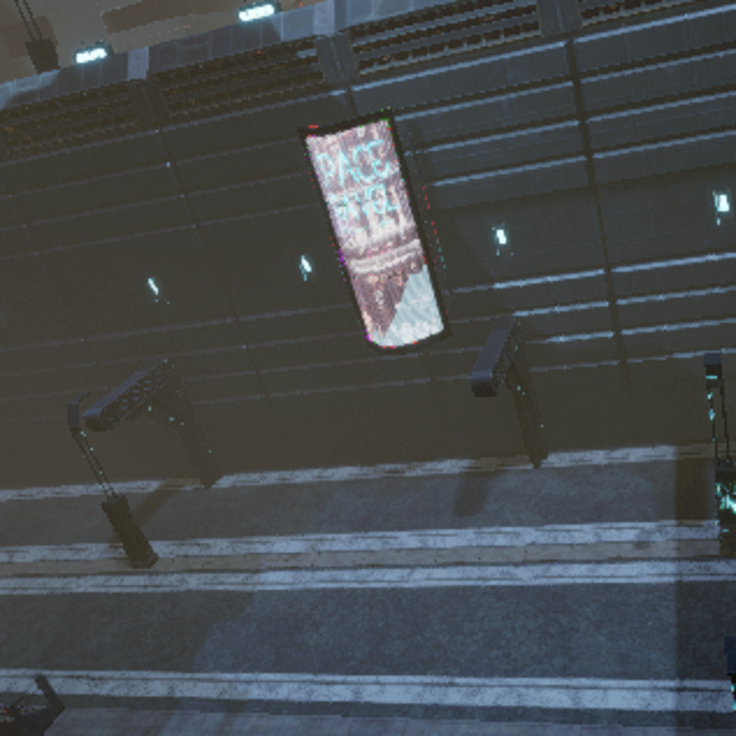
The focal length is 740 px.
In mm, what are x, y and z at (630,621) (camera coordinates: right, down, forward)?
(6016, 5758, 16226)

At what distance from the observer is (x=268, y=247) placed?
23.4 metres

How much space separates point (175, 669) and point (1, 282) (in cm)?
1486

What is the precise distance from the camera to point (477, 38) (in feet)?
60.9

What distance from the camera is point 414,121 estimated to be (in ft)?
64.4

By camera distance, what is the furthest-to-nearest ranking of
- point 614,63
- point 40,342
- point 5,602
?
point 40,342 > point 5,602 > point 614,63

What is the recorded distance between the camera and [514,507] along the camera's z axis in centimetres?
2132

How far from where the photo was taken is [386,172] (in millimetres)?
20622

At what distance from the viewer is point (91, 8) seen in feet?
122

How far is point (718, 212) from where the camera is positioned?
17.8 meters

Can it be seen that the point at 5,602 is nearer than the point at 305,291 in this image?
No

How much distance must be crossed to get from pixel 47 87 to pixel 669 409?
20.9 m

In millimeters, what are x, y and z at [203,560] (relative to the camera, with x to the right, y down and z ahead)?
(-4710, 5795, 24028)

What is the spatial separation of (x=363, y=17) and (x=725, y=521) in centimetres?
1561

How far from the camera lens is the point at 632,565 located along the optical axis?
58.1 feet

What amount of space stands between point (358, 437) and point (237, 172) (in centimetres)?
932

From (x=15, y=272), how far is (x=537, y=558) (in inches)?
770

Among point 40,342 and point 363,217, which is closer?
point 363,217

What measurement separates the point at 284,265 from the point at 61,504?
13752 mm

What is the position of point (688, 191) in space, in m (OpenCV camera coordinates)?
(8.32, -4.60, 17.95)

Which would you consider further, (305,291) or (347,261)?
(305,291)

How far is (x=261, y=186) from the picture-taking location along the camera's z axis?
22.3 meters

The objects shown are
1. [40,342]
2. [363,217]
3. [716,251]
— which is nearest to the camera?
[716,251]
